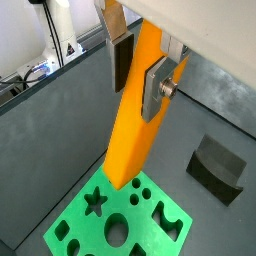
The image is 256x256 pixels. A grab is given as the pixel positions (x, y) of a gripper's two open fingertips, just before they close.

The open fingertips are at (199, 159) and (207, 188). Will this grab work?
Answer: Yes

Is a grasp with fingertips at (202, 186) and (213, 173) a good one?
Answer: Yes

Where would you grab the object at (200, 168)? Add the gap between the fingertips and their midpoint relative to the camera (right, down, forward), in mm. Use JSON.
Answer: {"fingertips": [[219, 200], [220, 174]], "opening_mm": 57, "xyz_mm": [239, 110, 391]}

